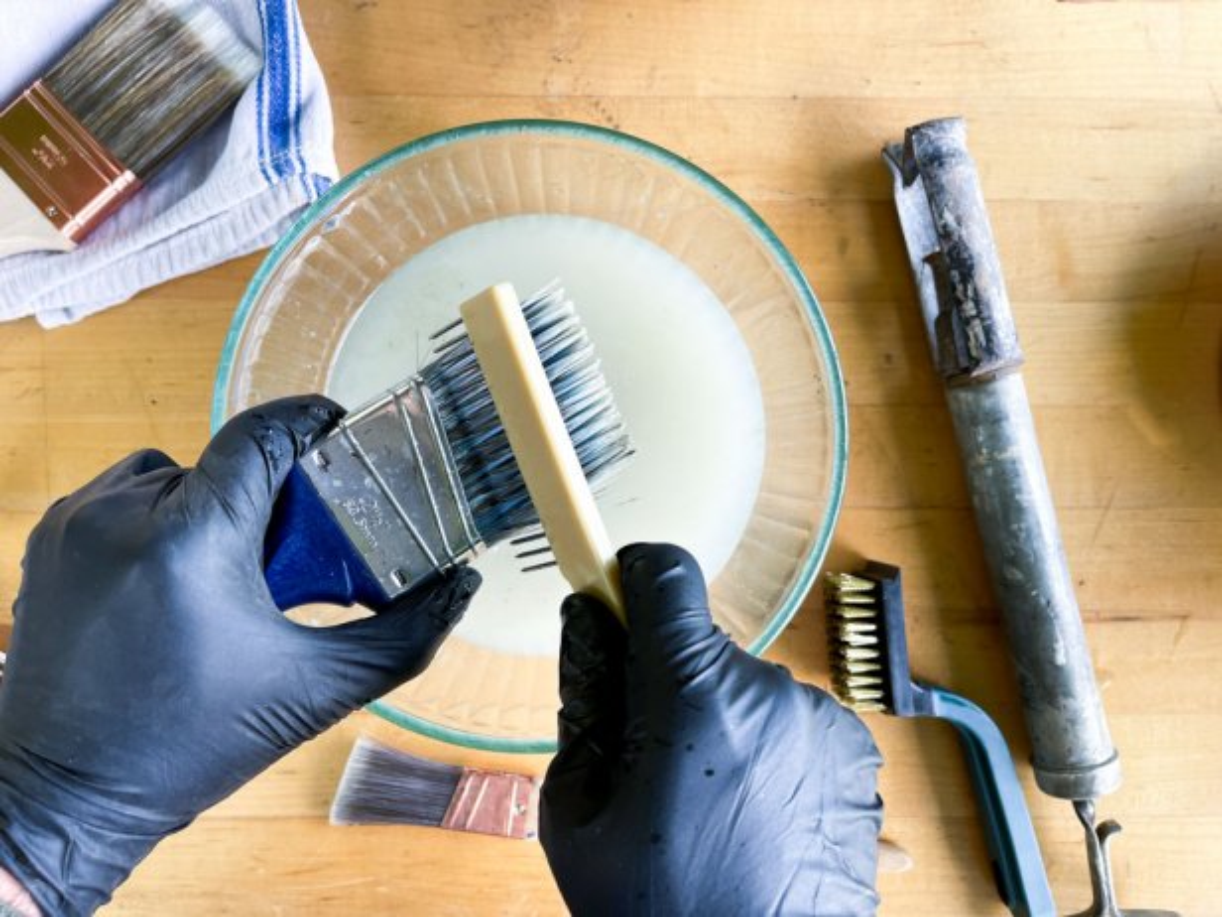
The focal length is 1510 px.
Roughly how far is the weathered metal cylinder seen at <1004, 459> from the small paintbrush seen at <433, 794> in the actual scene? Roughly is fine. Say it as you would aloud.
Two hundred eighty-six millimetres
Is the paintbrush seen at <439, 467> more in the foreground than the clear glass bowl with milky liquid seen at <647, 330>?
Yes
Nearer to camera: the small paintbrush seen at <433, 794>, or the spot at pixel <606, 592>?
The spot at pixel <606, 592>
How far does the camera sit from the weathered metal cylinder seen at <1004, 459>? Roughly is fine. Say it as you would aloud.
Six hundred twenty-eight millimetres
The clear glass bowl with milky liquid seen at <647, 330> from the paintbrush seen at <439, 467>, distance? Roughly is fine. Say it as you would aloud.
One hundred thirty millimetres
